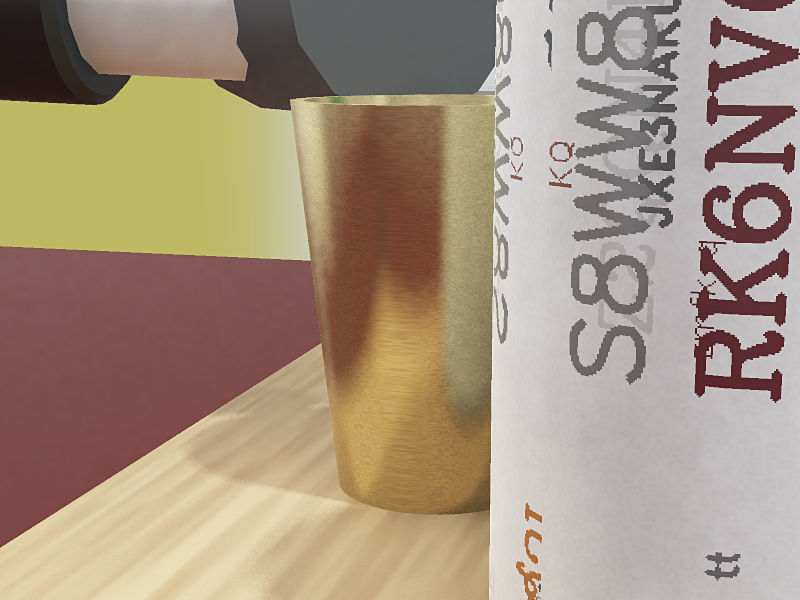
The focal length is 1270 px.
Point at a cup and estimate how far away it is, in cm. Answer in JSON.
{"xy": [404, 291], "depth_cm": 27.1}
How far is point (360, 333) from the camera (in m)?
0.279
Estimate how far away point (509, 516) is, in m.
0.201
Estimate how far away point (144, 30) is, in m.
0.343
